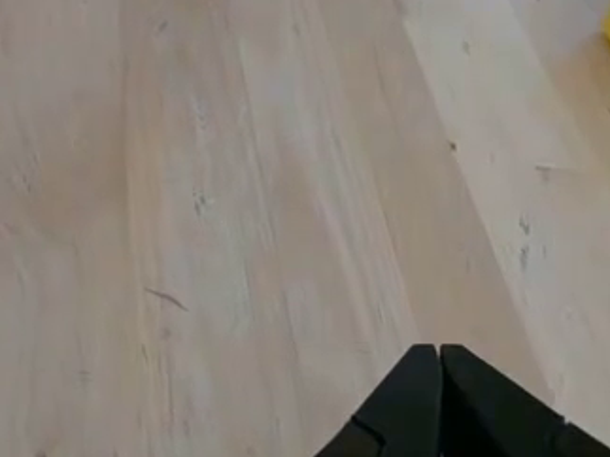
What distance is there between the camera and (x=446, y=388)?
8.5 centimetres

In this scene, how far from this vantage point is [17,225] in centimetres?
19.0

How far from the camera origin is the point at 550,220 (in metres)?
0.273

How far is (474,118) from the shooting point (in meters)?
0.301

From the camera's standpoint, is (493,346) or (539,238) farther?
(539,238)

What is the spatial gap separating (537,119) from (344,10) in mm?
115

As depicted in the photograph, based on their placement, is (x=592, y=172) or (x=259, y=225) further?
(x=592, y=172)

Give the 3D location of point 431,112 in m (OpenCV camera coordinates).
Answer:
(0.061, -0.055, 0.292)

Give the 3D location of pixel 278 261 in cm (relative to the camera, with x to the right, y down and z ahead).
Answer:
(-0.8, 1.1, 21.2)

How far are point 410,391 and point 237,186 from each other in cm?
15.3

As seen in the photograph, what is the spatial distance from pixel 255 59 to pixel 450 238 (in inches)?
4.45

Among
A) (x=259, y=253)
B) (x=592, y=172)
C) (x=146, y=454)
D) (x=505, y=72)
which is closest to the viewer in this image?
(x=146, y=454)

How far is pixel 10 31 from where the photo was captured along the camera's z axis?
235 millimetres

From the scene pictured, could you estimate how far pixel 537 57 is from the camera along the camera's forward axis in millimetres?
360

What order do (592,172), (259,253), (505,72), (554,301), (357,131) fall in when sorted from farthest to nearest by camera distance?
(505,72) > (592,172) > (357,131) > (554,301) > (259,253)

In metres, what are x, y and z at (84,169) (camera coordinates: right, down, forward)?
(-0.070, -0.019, 0.209)

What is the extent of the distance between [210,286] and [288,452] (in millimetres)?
57

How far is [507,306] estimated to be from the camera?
0.233 m

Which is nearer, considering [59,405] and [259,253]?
[59,405]

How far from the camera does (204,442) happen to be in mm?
168

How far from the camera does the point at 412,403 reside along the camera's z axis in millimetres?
78

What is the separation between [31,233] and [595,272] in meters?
0.222

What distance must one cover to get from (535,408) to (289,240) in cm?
14.9
